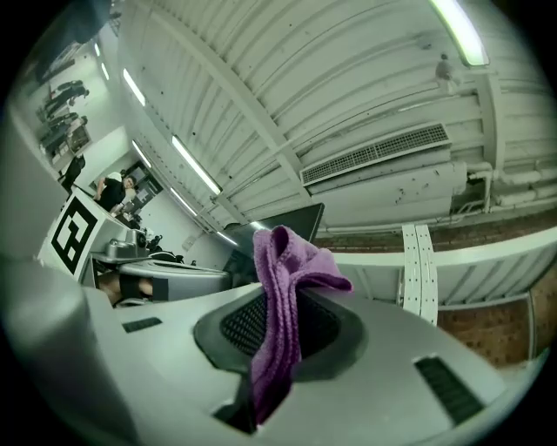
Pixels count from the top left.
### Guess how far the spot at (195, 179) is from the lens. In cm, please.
296.1 cm

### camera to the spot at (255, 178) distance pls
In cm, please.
196.9 cm

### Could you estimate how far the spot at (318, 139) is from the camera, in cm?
114.5 cm

